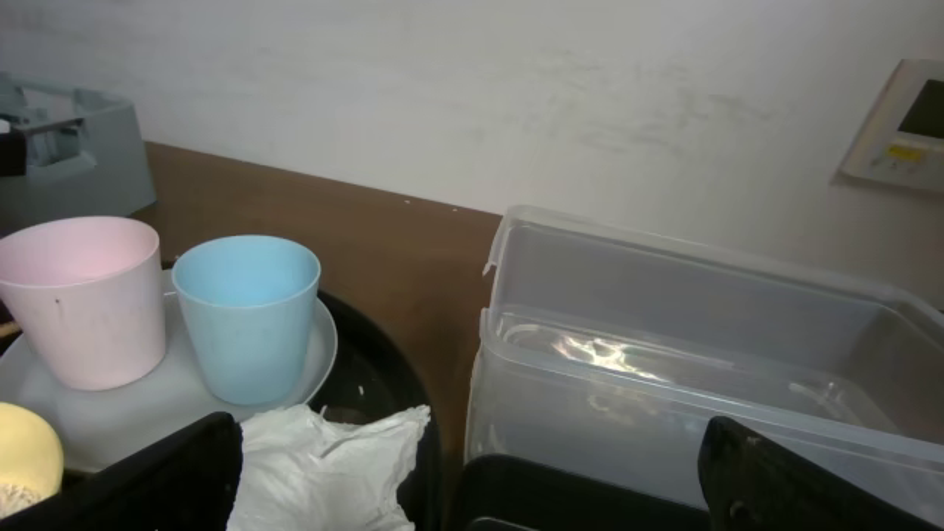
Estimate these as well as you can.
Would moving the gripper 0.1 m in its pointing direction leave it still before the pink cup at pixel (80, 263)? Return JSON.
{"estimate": true}

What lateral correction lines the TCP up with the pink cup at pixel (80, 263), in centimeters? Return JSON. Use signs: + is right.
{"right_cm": -23.3}

